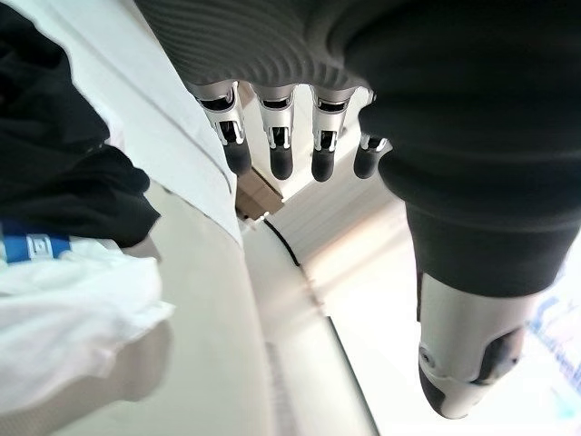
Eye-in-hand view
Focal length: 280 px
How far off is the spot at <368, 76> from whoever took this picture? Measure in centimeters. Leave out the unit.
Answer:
7.1
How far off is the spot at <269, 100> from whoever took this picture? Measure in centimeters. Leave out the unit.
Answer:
14.7
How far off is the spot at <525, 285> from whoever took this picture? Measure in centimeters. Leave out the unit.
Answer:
8.4
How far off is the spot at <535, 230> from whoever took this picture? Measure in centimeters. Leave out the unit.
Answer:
7.0
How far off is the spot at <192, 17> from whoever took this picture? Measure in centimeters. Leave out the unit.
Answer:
8.4
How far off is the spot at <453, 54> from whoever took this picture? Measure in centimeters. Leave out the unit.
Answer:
5.6
